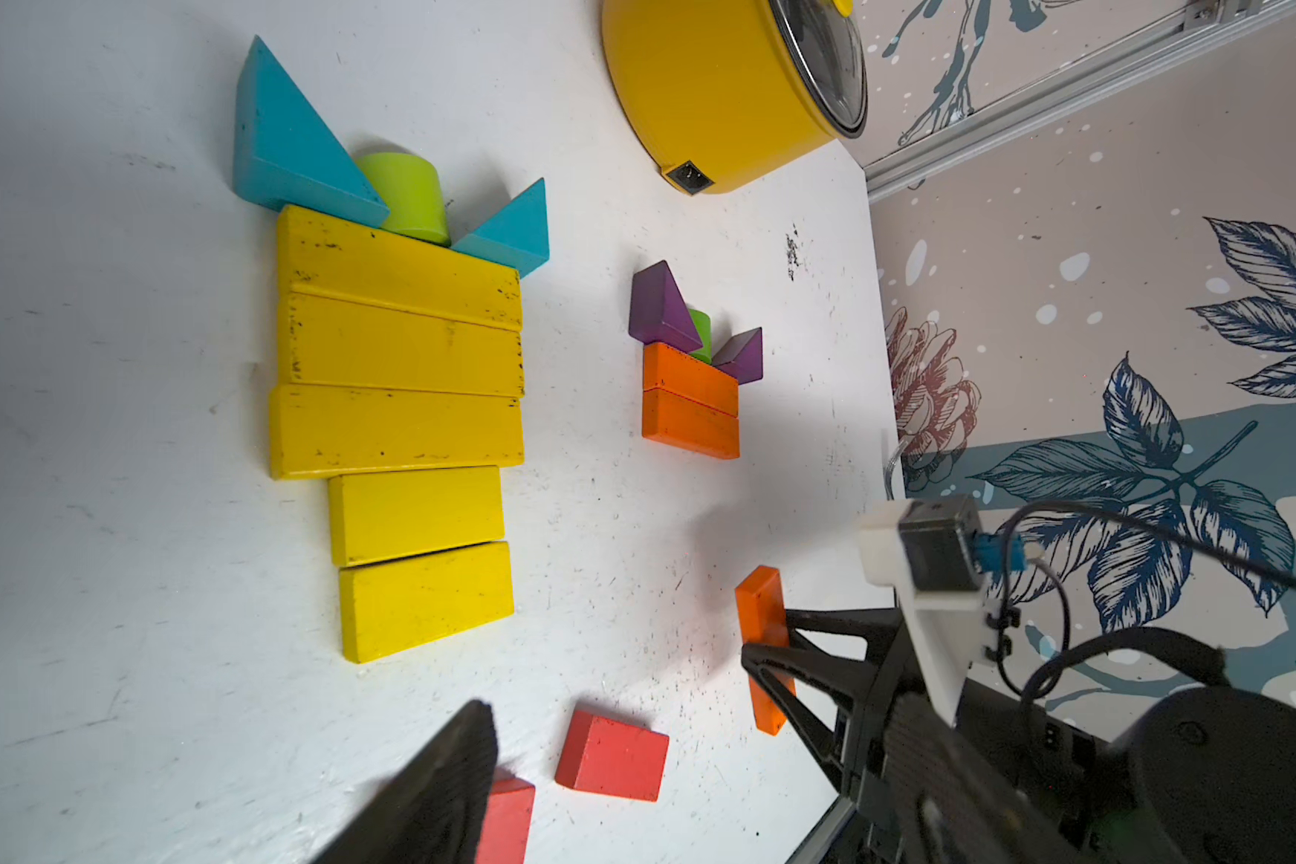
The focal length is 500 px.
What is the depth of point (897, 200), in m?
0.817
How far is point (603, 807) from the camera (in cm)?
25.8
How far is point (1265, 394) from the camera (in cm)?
52.6
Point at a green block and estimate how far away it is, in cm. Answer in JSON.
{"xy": [701, 354], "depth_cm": 35.2}
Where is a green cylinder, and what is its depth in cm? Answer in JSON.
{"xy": [404, 180], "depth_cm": 20.4}
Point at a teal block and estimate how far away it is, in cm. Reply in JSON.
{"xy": [295, 165], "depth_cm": 16.4}
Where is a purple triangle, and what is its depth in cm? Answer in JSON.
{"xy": [661, 323], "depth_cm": 30.2}
